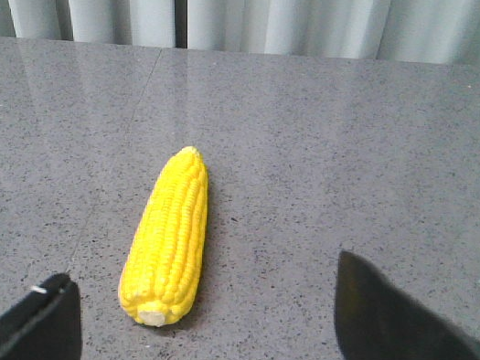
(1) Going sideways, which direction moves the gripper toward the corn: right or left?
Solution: Left
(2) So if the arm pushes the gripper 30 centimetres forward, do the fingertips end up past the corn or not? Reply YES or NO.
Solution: YES
